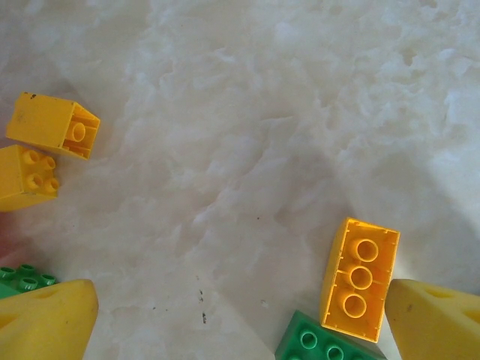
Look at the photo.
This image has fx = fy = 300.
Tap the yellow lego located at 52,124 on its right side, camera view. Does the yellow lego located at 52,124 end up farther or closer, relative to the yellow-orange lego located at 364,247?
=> Farther
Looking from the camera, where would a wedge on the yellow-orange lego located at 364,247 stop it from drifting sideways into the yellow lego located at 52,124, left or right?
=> Left
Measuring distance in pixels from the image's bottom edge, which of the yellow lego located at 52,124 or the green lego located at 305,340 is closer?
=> The green lego
